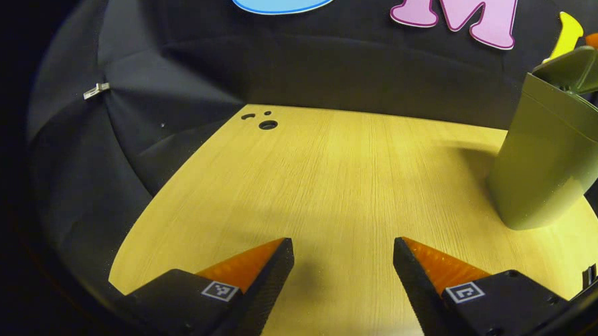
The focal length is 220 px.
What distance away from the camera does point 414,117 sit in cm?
58.1

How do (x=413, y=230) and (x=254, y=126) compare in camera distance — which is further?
(x=254, y=126)

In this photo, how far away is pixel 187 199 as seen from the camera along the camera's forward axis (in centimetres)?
39.2

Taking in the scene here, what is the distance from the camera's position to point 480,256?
223 millimetres

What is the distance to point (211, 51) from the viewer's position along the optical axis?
1.682 ft

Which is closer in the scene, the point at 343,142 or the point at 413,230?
the point at 413,230

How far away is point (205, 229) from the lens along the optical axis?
1.099ft

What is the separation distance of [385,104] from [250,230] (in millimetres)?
520

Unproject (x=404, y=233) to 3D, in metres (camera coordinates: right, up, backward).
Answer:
(0.165, -0.126, -0.302)

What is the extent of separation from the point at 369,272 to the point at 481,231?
21.8 cm

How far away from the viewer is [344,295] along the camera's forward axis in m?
0.23

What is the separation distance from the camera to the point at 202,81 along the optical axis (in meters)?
0.60

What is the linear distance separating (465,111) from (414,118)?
17.9 cm

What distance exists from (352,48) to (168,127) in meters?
0.65

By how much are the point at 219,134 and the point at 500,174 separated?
724mm

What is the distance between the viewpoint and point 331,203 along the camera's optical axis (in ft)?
1.22

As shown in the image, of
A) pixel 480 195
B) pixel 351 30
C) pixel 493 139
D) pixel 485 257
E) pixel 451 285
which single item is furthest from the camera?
pixel 493 139

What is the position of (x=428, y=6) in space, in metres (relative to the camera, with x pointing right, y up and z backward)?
(0.272, 0.419, -0.284)

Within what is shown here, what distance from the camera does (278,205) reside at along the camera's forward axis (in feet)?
1.24

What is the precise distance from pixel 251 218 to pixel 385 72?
504 millimetres

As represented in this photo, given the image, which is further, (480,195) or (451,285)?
(480,195)

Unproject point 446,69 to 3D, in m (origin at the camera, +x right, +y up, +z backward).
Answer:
(0.375, 0.290, -0.405)

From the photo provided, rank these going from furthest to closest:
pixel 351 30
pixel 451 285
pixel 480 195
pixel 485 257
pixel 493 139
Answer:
pixel 493 139 > pixel 351 30 > pixel 480 195 > pixel 485 257 > pixel 451 285
